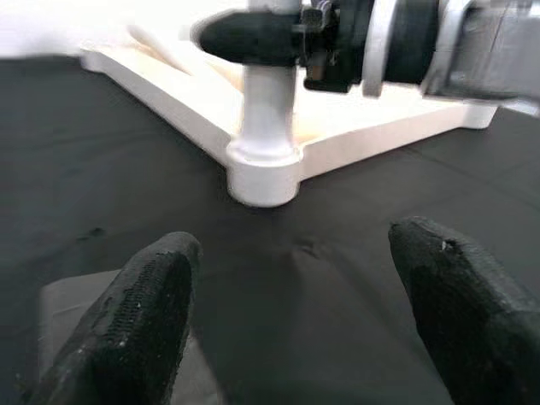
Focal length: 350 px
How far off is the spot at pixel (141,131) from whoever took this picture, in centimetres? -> It's 38.0 centimetres away.
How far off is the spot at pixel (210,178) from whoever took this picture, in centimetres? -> It's 30.9 centimetres away.
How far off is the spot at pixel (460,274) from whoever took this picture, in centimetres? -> It's 6.7 centimetres away.
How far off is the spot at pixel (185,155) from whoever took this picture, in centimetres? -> It's 34.0 centimetres away.
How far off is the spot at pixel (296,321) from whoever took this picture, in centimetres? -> It's 19.2 centimetres away.
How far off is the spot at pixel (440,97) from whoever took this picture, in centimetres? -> It's 18.6 centimetres away.
